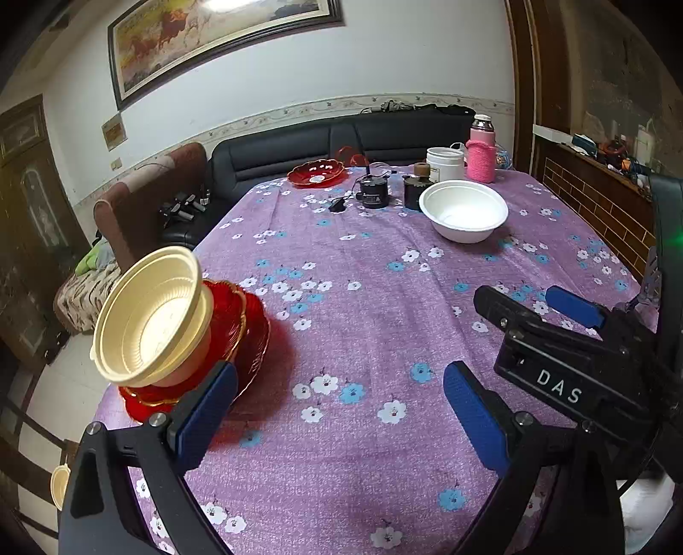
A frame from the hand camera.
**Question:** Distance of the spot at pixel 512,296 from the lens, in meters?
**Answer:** Depth: 0.297 m.

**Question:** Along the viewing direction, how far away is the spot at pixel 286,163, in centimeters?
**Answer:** It's roughly 144.8 cm from the lens.

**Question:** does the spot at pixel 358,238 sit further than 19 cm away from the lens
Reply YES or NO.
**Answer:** YES

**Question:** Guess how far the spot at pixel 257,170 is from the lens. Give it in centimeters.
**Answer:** 146.7 cm, roughly.

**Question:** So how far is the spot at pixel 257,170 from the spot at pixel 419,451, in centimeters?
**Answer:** About 165.8 cm.

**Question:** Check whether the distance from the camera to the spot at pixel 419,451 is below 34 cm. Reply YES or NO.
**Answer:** YES

